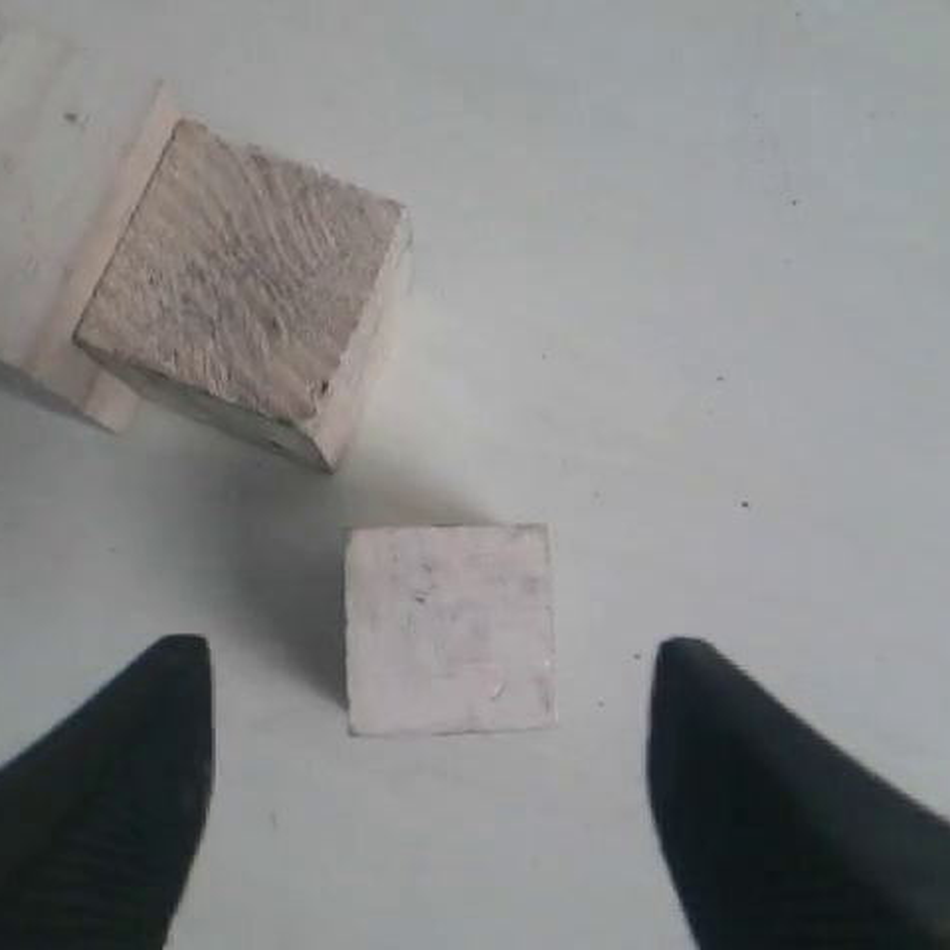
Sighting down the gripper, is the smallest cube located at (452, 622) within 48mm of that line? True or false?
true
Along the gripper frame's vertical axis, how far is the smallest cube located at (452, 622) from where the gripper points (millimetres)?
down by 23
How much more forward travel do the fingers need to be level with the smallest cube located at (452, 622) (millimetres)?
55
